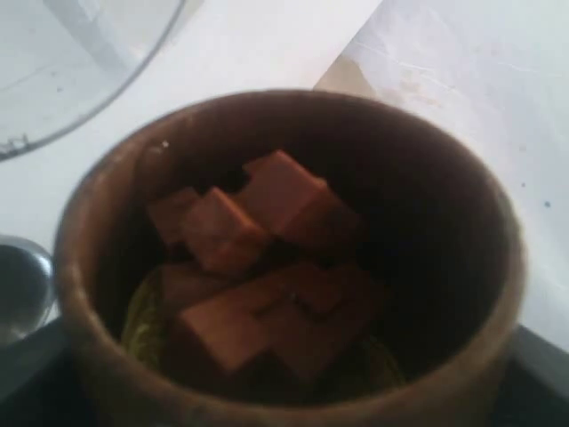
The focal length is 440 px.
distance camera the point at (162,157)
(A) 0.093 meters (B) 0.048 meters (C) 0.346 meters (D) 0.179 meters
A
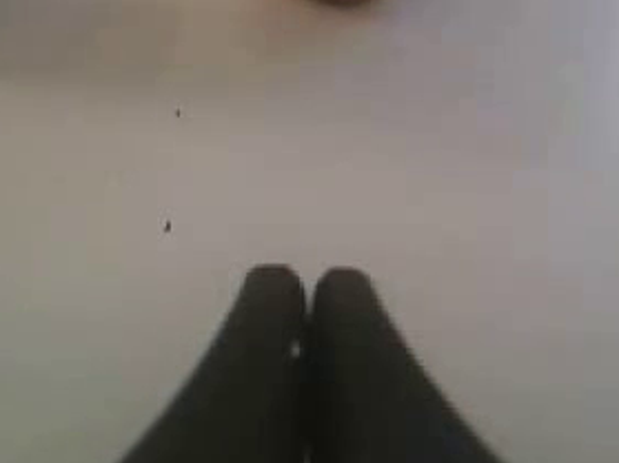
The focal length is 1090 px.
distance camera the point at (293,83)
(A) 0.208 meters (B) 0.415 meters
B
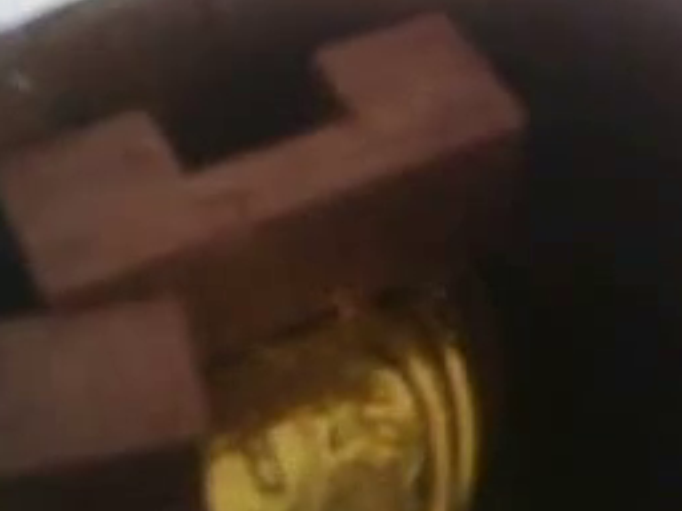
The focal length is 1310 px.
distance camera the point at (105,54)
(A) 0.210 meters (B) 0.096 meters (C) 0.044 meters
B
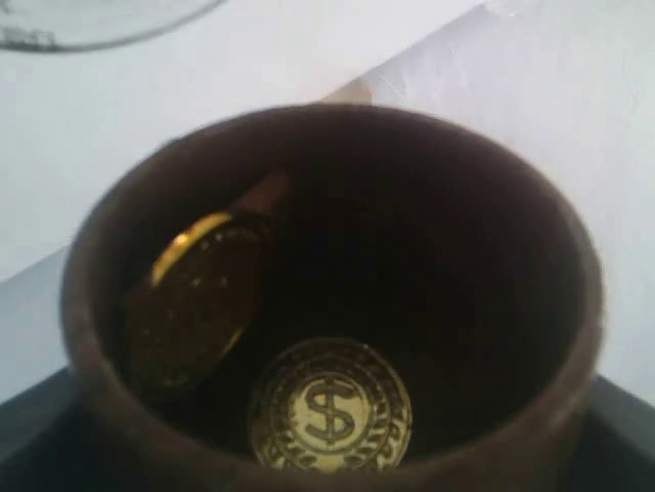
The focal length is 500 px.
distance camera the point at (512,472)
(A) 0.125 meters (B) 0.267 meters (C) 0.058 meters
C
